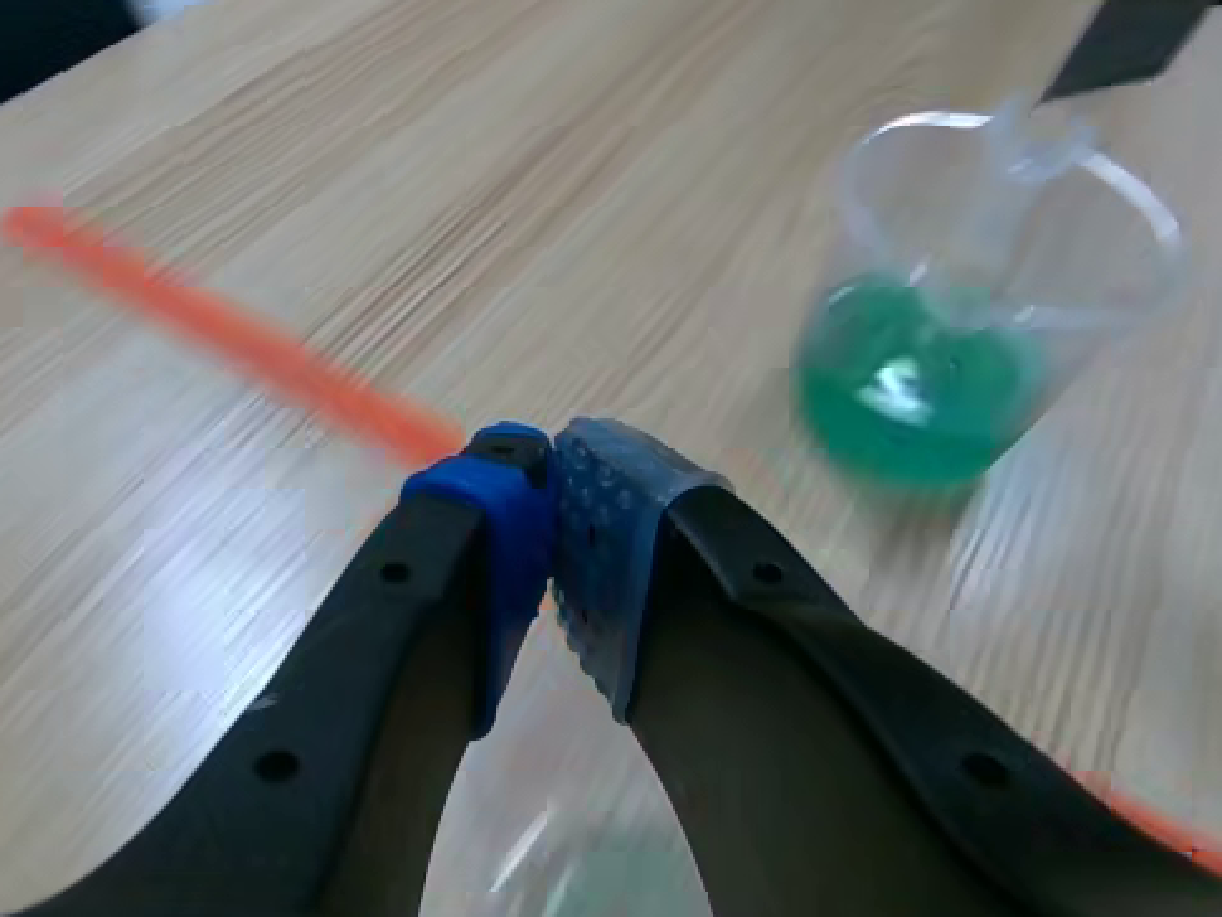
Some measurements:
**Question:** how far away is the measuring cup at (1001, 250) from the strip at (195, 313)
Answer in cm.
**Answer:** 27.0 centimetres

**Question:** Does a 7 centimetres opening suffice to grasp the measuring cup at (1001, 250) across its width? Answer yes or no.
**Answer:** no

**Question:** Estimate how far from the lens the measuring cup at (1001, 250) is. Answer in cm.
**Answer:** 30.9 centimetres

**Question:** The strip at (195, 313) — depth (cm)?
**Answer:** 35.6 centimetres

